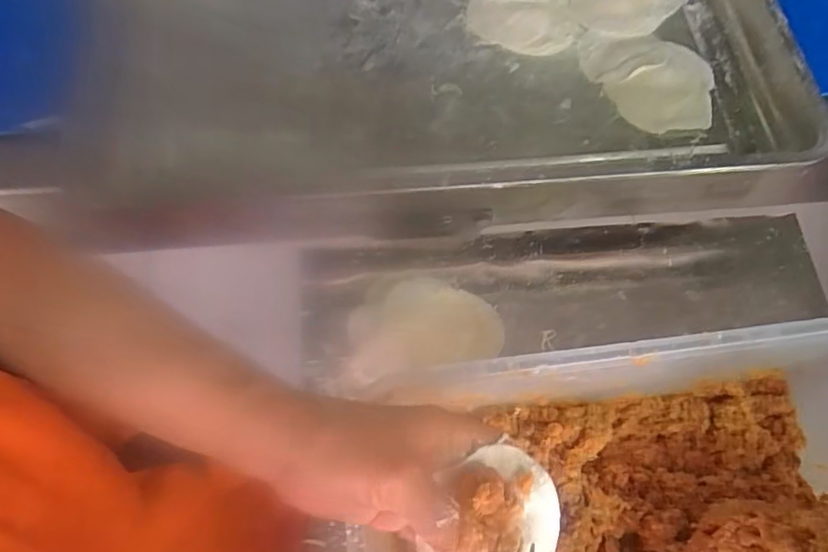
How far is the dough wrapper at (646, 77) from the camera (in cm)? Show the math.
Opposite edges: (582, 71), (712, 71)
Real size ≈ 12.1 cm
Apparent size = 712 - 582 = 130 px
Focal length ≈ 540 px
Depth = focal length · real size / apparent size = 540 · 12.1 / 130 = 50.3 cm
